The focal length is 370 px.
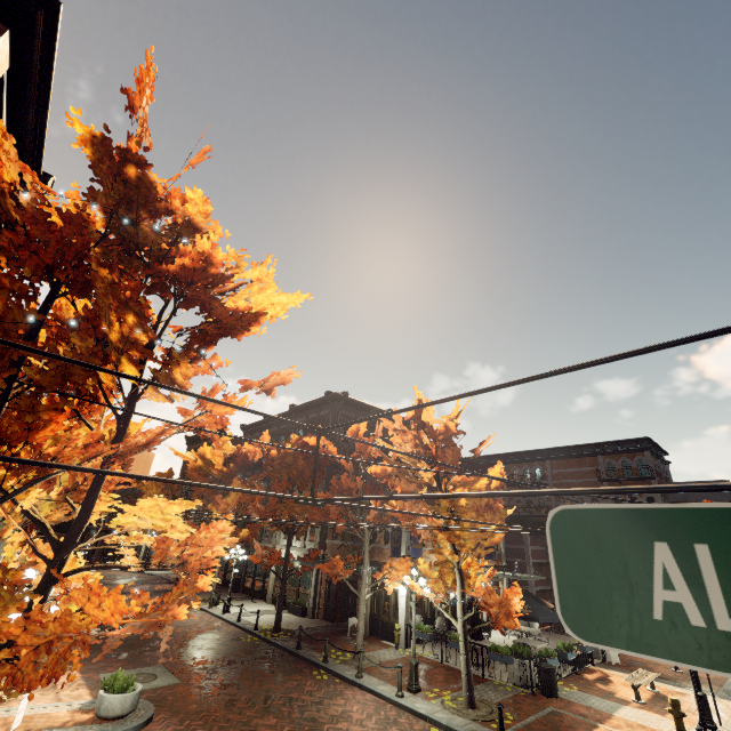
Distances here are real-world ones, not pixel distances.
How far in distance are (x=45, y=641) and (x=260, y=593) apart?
89.8ft

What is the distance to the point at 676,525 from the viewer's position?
1266 millimetres

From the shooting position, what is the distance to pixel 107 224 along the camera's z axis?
555cm

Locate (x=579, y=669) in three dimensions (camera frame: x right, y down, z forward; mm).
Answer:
(9215, 13097, 15727)

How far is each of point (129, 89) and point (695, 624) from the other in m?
7.69

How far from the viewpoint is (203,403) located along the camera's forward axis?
663cm

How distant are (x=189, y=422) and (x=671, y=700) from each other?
616 inches

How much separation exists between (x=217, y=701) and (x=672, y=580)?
584 inches

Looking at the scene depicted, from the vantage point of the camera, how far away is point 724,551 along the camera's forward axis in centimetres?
116

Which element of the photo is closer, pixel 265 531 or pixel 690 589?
pixel 690 589

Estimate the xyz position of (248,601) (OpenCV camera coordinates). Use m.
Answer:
(-8.29, 16.71, 25.89)

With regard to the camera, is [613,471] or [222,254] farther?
[613,471]

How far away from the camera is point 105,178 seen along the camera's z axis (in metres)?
5.55

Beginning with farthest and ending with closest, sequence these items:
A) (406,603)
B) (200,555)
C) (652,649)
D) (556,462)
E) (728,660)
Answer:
(556,462)
(406,603)
(200,555)
(652,649)
(728,660)

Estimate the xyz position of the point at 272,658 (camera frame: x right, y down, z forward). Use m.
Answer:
(-3.88, 12.21, 15.23)

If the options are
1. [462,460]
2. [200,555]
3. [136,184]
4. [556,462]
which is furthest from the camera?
[556,462]

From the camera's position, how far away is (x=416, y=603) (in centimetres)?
1355

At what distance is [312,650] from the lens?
16.1 m

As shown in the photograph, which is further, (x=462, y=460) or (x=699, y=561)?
(x=462, y=460)

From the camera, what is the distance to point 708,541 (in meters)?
1.20

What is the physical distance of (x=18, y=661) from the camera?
12.5ft

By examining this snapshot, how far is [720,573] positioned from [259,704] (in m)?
14.6

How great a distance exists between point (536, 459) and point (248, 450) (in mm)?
24419
